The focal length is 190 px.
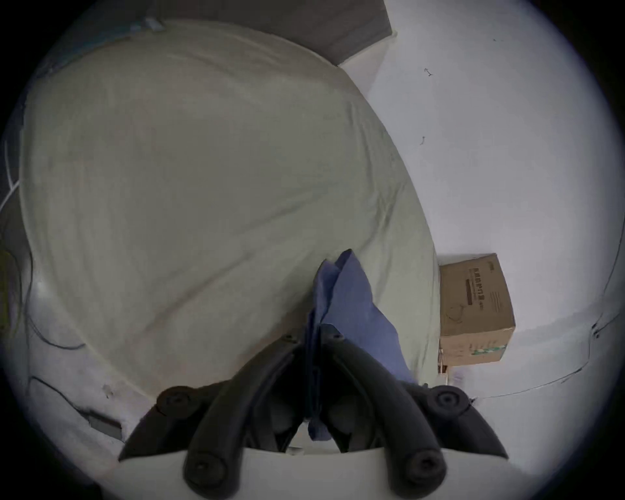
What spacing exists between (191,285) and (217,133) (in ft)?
0.404

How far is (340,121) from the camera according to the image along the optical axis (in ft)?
1.077

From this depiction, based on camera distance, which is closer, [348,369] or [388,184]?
[348,369]

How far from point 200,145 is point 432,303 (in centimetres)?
88.3

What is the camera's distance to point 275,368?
6.6cm

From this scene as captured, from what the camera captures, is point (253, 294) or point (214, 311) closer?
point (214, 311)

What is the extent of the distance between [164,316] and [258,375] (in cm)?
6.7

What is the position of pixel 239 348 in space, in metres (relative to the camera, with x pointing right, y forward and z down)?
(-0.049, 0.107, 0.066)

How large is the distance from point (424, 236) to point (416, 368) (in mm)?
632

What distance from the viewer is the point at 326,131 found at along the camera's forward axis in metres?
0.264

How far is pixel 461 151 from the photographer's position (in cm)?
69.6

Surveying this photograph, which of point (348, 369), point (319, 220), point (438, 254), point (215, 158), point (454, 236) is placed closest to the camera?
point (348, 369)

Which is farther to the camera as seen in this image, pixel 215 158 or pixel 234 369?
pixel 215 158

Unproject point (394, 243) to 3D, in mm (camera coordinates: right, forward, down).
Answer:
(179, 380, -17)

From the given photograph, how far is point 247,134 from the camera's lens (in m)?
0.147

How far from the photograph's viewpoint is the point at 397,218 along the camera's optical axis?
448 millimetres

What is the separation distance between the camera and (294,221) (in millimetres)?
171

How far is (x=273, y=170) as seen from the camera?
0.164 metres

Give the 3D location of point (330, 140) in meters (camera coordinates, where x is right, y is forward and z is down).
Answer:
(0.030, 0.269, -0.182)

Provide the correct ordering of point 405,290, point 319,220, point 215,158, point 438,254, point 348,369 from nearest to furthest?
point 348,369 < point 215,158 < point 319,220 < point 405,290 < point 438,254

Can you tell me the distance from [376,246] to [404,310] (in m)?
0.175

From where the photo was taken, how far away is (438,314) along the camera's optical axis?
32.15 inches

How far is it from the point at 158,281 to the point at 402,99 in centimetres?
113.8
